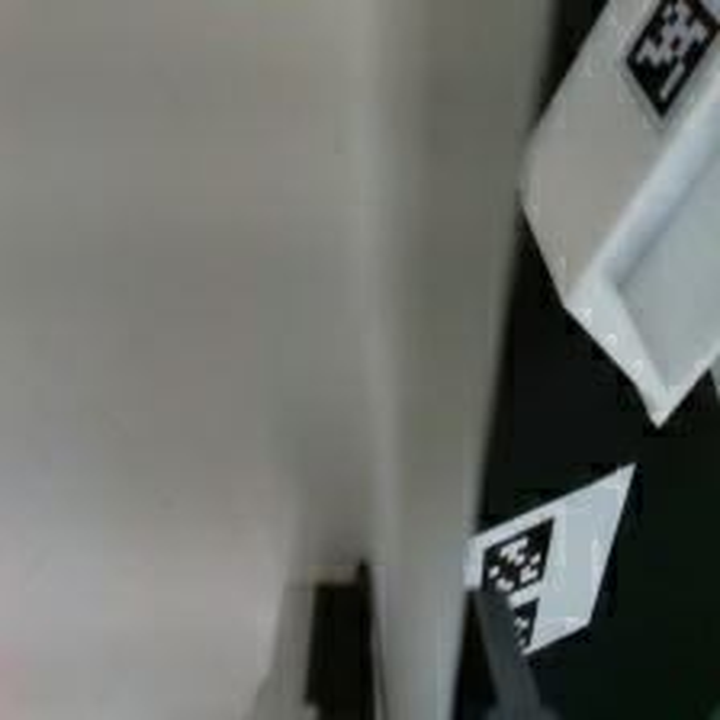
What's the camera-distance offset of the point at (554,294) beyond the point at (557,168)? Roughly is fine.
~55 mm

What's the camera-distance offset of the point at (506,493) beyond the point at (605,210)? Roughly is fine.
~136 mm

What's the camera-distance offset of the point at (647,560) beyond the point at (599,114)? Roughly is fine.
~223 mm

Distance of the point at (686,65) from the lens? Roughly is fine.
~153 mm

need distance the point at (605,210) to the point at (506,493)
Roughly is fine.
~155 mm

